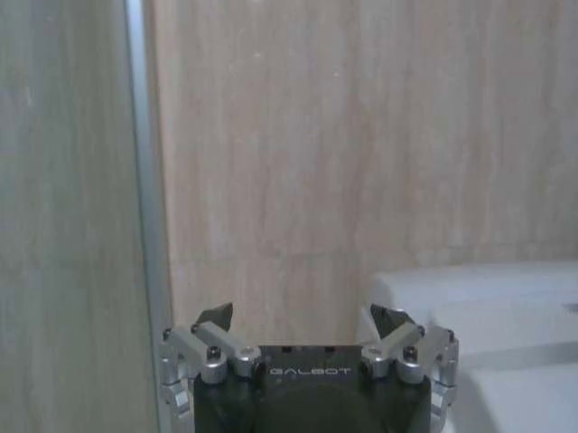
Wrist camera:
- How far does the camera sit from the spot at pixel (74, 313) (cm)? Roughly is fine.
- The camera is 56 cm from the spot at pixel (74, 313).
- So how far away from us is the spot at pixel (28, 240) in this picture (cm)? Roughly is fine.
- Depth: 54 cm.
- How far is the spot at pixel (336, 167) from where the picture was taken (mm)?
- I'd say 585 mm.
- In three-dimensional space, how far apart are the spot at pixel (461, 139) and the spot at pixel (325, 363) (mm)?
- ~602 mm
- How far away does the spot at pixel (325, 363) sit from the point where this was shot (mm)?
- That's 136 mm.
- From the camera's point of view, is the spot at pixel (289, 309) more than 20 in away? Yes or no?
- yes
